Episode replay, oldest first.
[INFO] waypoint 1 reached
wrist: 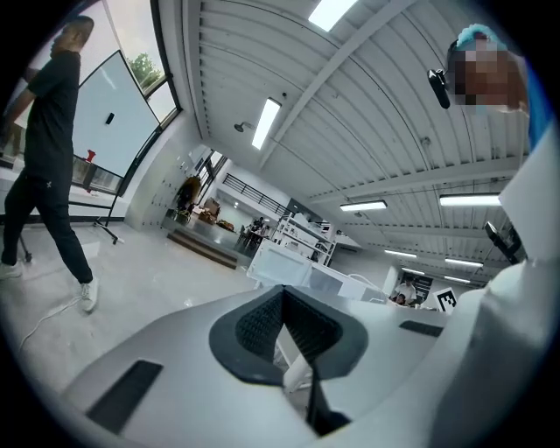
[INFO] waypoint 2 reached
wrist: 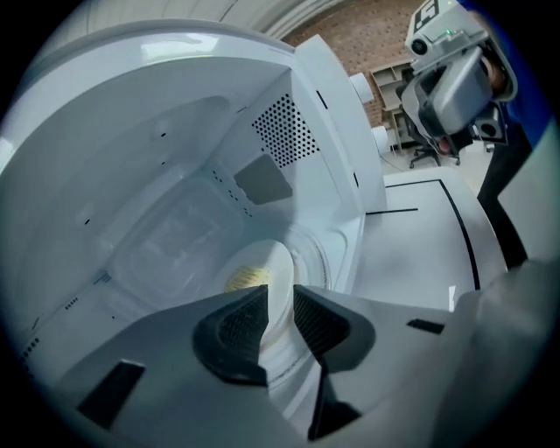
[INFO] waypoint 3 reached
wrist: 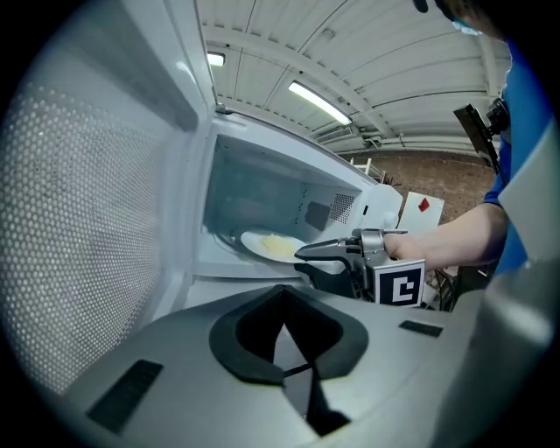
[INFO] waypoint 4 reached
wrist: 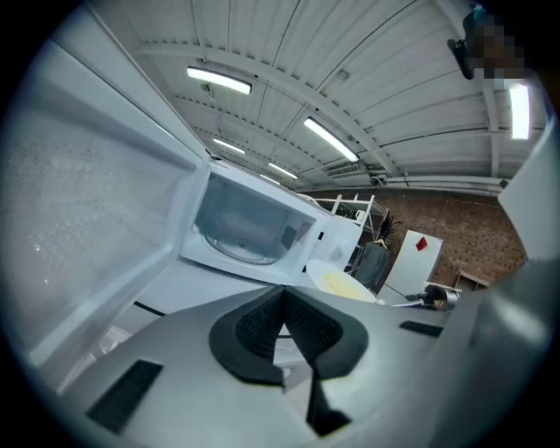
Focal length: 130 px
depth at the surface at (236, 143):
12.6 feet
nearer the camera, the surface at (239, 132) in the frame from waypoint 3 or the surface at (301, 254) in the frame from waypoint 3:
the surface at (239, 132) in the frame from waypoint 3
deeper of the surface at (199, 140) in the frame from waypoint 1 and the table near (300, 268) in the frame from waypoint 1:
the surface at (199, 140) in the frame from waypoint 1
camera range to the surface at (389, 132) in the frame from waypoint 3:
6.0 feet
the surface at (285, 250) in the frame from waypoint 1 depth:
2.6 feet
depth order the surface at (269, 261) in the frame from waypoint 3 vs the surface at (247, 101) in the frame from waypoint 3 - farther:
the surface at (247, 101) in the frame from waypoint 3
